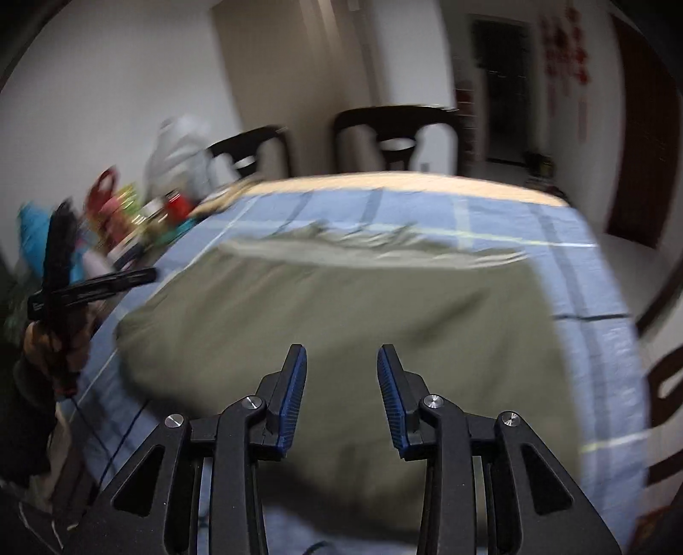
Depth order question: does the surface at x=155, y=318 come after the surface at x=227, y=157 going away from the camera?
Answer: No
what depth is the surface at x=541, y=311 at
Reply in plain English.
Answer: About 8.9 inches.
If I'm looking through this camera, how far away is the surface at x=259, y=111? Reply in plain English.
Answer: I'd say 41.0 inches.
